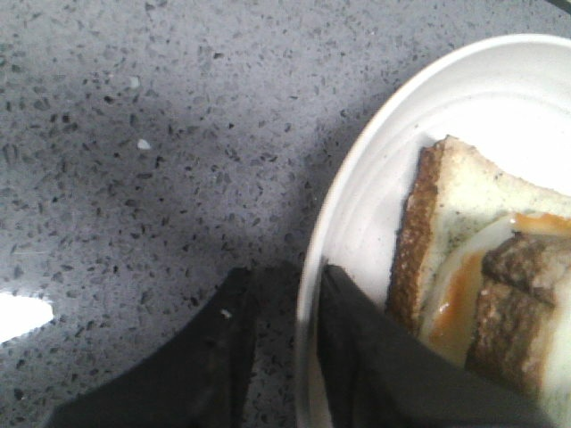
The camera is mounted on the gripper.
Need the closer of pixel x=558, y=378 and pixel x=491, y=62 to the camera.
pixel x=558, y=378
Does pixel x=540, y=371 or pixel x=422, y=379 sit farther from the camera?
pixel x=540, y=371
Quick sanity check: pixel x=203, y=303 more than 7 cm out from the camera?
yes
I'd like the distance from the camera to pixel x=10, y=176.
about 11.0 cm
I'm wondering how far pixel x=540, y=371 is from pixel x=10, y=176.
about 13.2 cm
